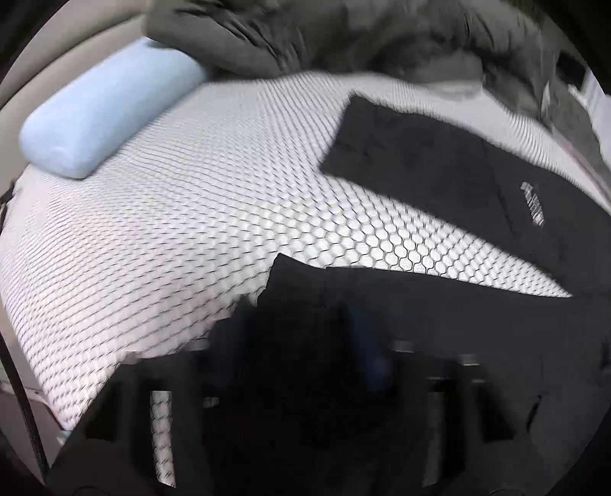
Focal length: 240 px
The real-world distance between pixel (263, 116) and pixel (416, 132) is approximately 6.9 inches.
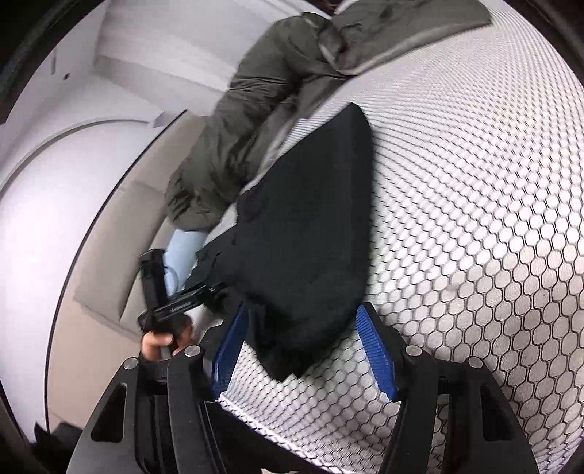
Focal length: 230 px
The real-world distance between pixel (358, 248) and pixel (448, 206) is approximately 2.8 inches.
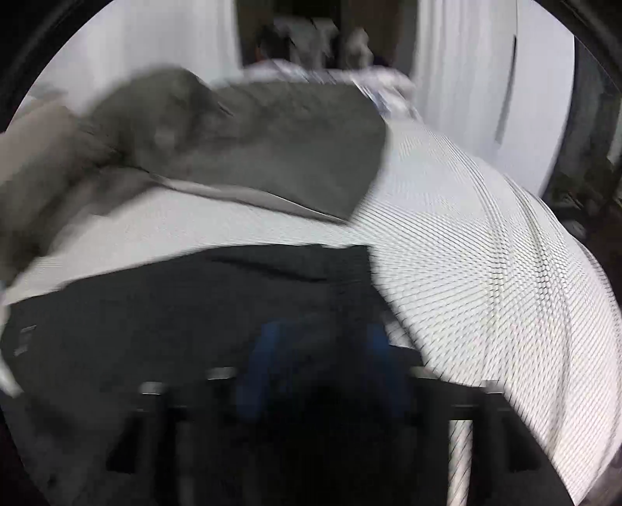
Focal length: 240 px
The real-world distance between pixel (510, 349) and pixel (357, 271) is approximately 8.0 inches.
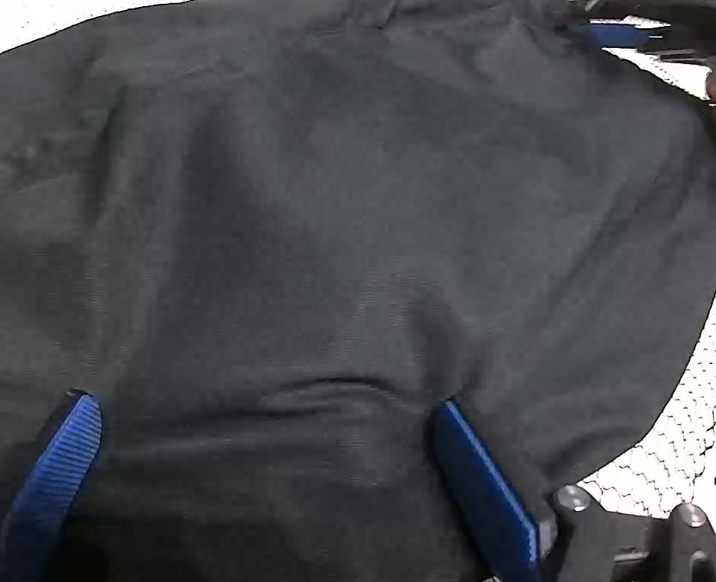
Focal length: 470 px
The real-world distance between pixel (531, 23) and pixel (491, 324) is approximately 9.7 inches.
